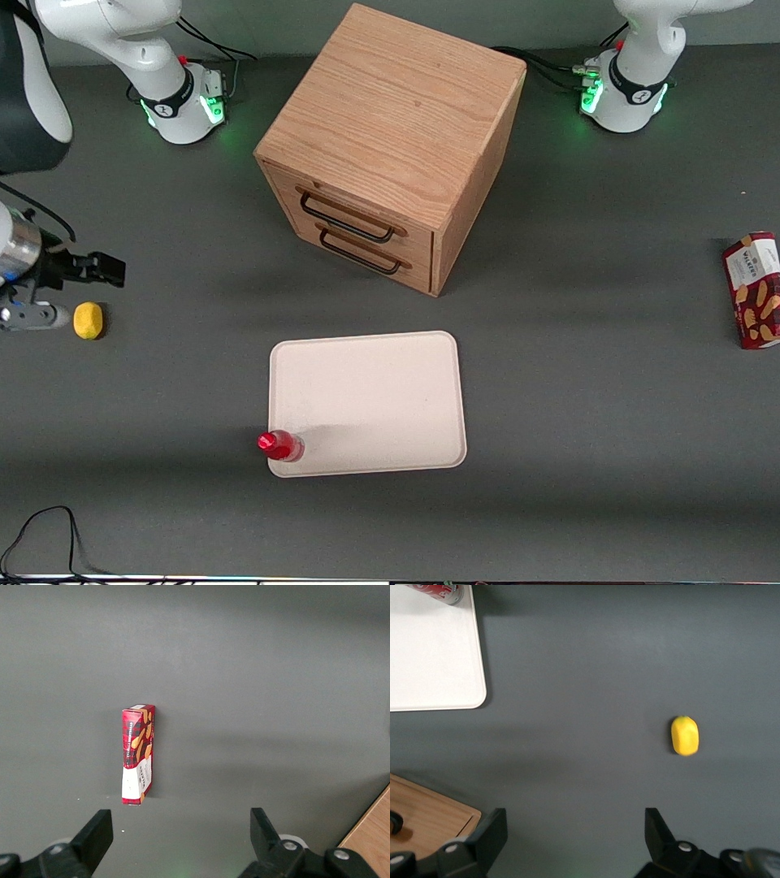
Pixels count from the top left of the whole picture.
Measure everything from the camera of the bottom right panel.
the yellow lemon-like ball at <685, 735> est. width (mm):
52
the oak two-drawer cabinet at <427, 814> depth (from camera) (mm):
448
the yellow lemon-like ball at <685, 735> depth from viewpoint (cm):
44.9
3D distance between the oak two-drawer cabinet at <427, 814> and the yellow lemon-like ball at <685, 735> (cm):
51.9
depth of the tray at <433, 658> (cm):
43.6
